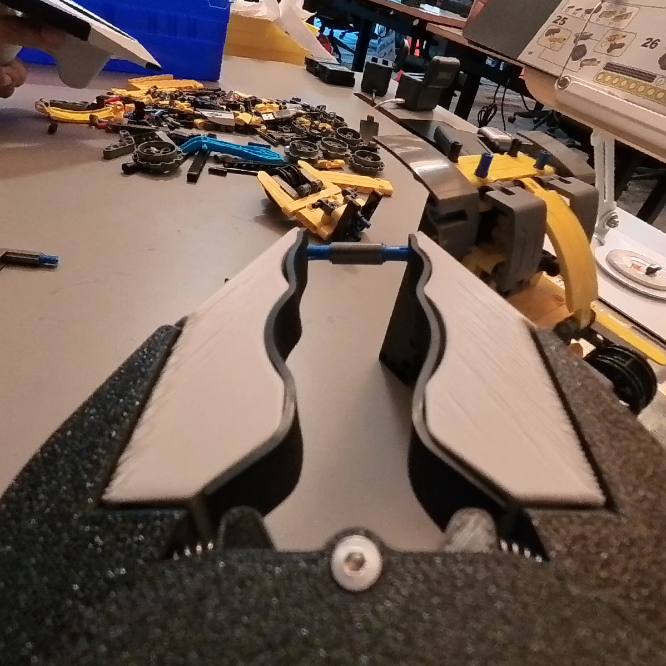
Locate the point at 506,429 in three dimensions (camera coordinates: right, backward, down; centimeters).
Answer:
(2.9, -7.3, 1.5)

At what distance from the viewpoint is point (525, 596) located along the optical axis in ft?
0.170

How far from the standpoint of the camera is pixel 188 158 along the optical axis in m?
0.412

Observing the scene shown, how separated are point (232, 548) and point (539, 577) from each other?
0.037 metres

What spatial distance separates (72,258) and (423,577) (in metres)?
0.288

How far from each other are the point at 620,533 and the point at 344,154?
1.530 feet

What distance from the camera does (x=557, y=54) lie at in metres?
0.350

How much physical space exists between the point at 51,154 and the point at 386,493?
0.369 m

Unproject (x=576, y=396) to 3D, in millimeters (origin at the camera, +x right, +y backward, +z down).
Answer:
(43, -77, 10)

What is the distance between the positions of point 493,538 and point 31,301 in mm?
262

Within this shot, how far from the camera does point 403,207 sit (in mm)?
422

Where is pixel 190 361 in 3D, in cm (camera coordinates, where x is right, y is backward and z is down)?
(-2.6, -8.9, 0.4)

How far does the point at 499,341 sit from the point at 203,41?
0.639 metres

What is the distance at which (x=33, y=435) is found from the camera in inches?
7.72

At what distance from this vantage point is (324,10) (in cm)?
291.6

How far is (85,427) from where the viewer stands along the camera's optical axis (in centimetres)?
7.8

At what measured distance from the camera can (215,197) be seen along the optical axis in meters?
0.366

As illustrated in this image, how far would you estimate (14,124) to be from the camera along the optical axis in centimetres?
39.1
